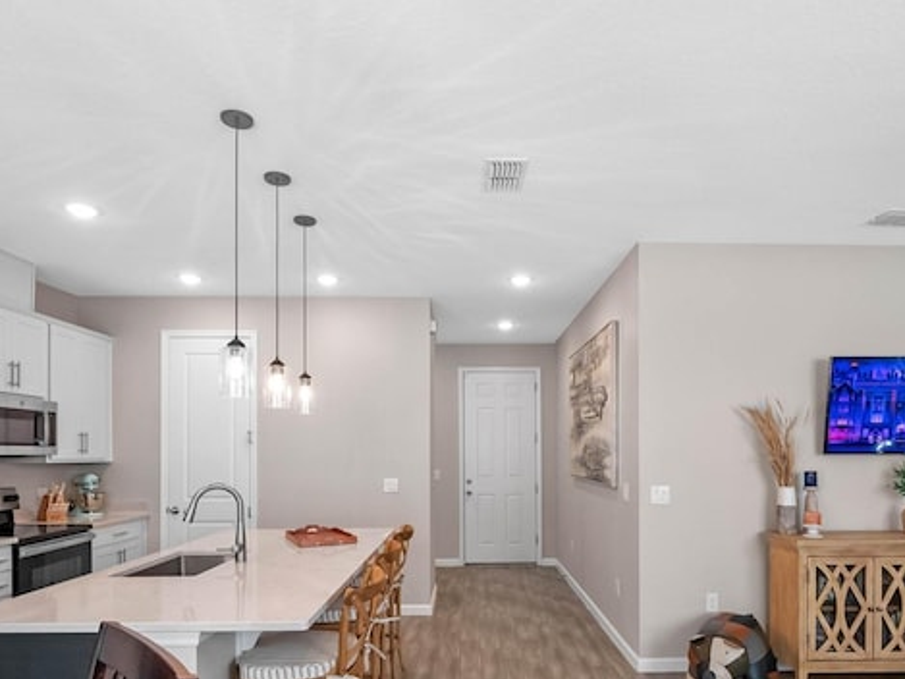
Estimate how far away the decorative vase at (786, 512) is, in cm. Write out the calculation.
Opposite edges: (786, 485), (786, 532)
True span ~ 28.1 cm
Apparent span = 532 - 485 = 47 px
Focal length ~ 620 px
Depth = focal length * true span / apparent span = 620 * 28.1 / 47 = 370.7 cm
